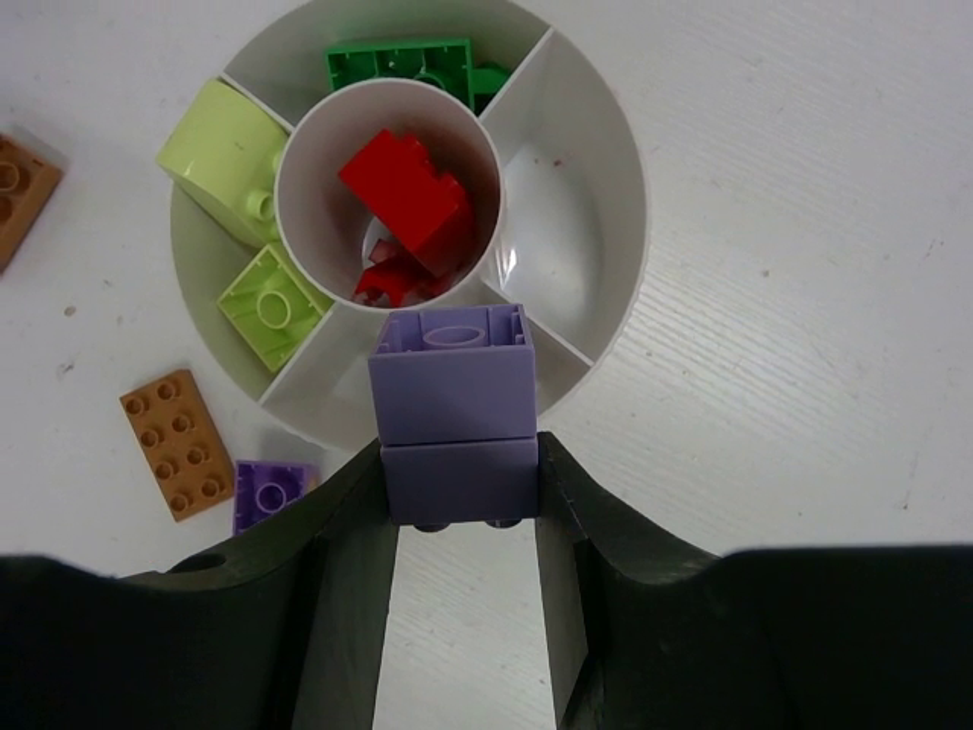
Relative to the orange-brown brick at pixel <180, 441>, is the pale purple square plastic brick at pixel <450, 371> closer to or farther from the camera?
closer
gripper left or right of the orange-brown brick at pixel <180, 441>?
right
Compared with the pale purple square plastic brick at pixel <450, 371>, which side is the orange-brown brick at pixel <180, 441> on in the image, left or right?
left
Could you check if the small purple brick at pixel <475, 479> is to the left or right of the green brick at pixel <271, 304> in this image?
right
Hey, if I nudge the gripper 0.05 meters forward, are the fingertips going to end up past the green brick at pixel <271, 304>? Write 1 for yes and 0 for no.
0
